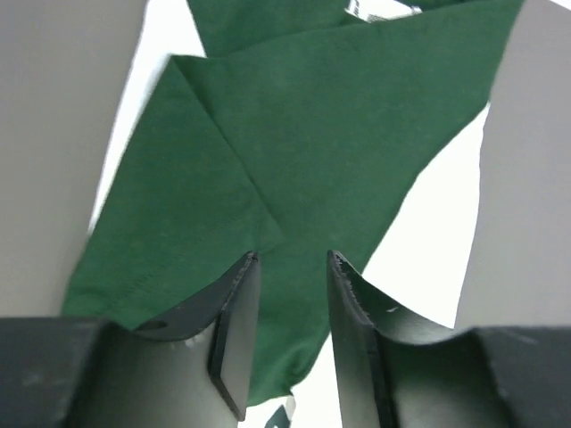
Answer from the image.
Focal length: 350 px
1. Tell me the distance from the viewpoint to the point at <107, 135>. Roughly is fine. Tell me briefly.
About 18 cm from the camera.
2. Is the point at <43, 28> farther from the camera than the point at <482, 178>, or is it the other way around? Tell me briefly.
It would be the point at <482, 178>.
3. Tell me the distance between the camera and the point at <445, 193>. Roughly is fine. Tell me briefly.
Depth: 25 cm.
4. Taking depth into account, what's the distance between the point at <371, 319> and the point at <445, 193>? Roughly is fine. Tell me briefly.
Just about 20 cm.
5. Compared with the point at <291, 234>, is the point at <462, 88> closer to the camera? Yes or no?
no
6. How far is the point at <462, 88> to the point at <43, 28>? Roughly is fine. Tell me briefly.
It comes to 26 cm.
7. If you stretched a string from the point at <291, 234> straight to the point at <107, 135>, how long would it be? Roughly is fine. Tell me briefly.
11 cm or so.
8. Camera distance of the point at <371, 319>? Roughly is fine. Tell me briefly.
Roughly 8 cm from the viewpoint.
